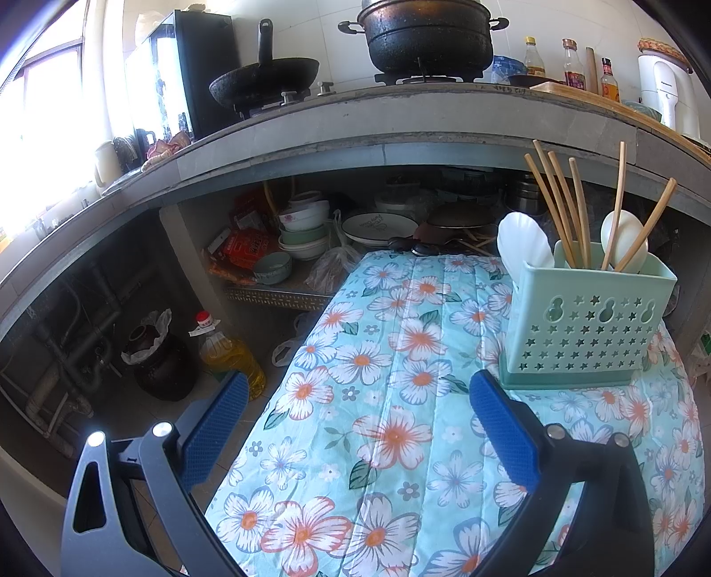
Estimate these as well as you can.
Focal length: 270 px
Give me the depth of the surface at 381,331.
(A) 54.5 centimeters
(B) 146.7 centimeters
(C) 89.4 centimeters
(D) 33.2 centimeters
D
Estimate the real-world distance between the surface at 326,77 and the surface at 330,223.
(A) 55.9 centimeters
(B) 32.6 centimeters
A
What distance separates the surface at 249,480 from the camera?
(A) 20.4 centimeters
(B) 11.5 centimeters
A
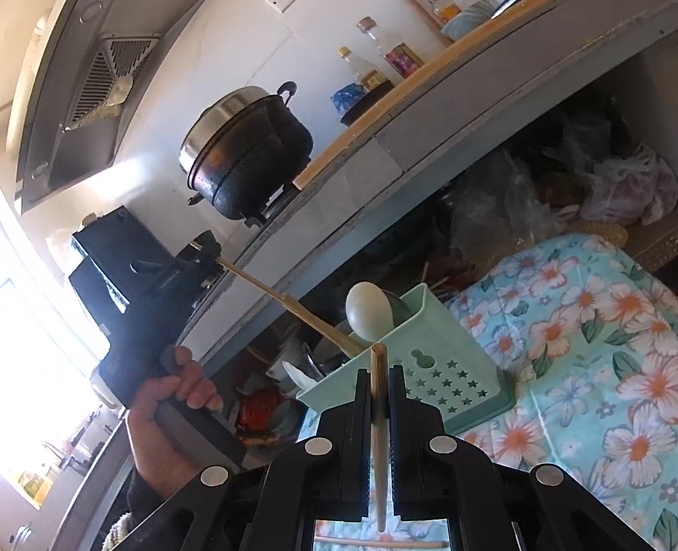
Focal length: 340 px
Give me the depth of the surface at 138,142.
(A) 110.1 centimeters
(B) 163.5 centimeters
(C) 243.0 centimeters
A
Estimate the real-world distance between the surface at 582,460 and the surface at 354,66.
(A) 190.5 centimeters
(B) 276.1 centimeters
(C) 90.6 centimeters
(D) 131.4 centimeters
C
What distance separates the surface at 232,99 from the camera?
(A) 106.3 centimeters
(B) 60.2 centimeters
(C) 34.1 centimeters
B
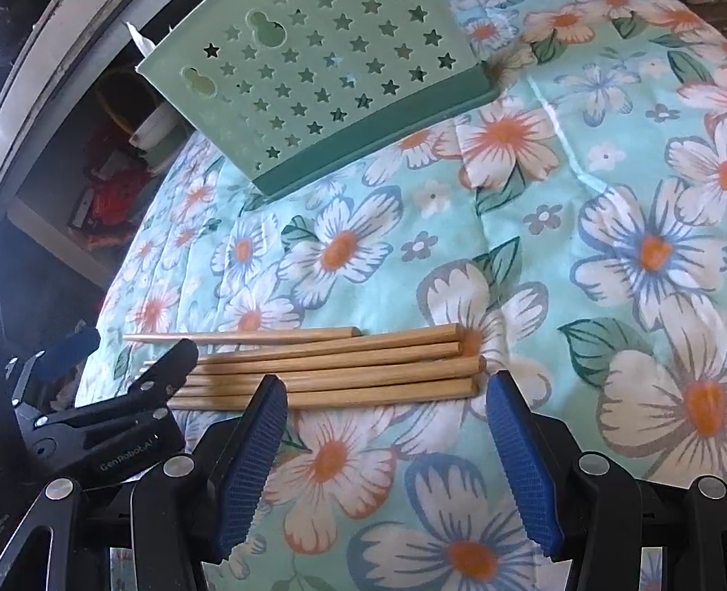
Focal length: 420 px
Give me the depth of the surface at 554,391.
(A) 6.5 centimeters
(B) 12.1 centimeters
B
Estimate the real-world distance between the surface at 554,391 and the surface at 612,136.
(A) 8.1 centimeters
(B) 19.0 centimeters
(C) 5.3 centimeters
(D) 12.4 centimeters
D
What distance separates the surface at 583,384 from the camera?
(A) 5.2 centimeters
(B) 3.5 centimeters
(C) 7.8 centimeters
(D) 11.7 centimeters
D
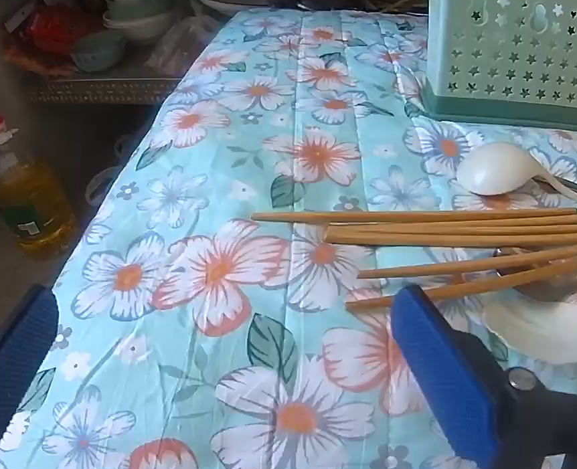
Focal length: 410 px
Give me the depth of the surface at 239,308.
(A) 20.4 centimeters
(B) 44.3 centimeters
A
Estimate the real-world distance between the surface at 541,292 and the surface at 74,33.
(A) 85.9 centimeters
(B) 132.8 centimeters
A
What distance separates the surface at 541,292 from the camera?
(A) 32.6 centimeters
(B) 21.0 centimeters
B
